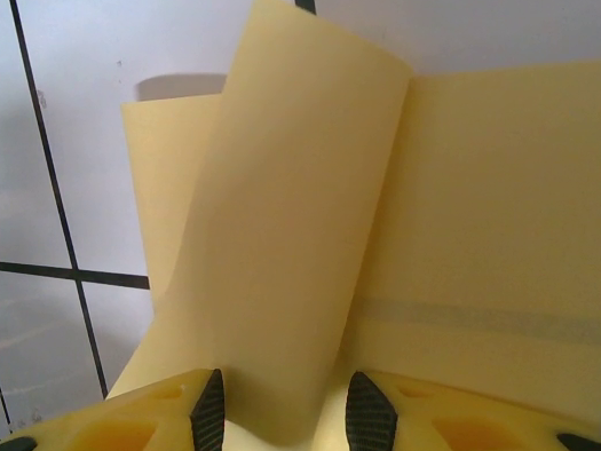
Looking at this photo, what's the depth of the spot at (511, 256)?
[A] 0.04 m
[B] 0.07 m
[B]
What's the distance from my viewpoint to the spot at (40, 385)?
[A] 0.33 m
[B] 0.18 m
[B]
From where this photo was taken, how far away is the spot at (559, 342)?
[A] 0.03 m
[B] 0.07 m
[B]
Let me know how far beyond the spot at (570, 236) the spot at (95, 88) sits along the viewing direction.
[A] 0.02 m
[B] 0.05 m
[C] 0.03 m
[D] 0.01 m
[B]
